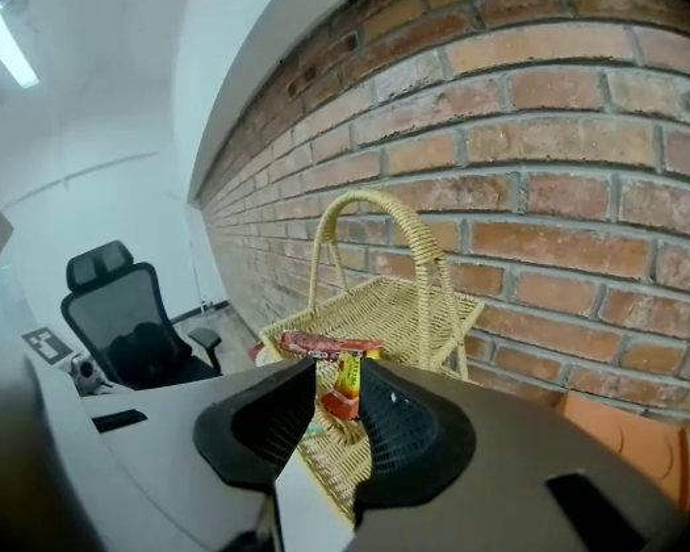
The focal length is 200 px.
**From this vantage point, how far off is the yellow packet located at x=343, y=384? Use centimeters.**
Approximately 13.9 centimeters.

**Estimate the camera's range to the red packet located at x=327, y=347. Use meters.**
Estimated at 0.189 meters.

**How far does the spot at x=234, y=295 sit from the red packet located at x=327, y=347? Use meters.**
1.988 meters or so.

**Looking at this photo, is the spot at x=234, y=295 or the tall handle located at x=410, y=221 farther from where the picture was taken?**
The spot at x=234, y=295 is the more distant one.

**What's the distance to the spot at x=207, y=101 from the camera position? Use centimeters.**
Around 39.2 centimeters.

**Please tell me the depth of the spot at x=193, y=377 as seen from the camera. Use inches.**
Somewhere near 30.0 inches.

